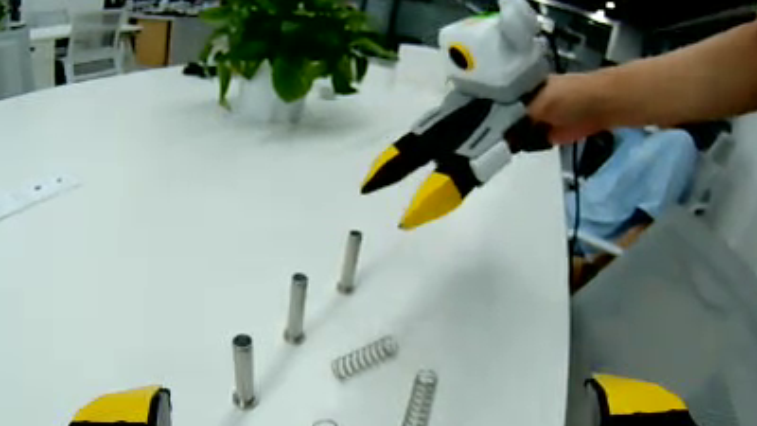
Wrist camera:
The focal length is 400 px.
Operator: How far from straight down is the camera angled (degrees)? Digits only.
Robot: 63
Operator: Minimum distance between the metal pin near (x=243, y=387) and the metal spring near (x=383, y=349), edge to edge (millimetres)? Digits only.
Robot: 62
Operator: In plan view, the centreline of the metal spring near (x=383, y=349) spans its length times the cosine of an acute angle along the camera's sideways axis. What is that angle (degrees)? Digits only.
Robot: 38
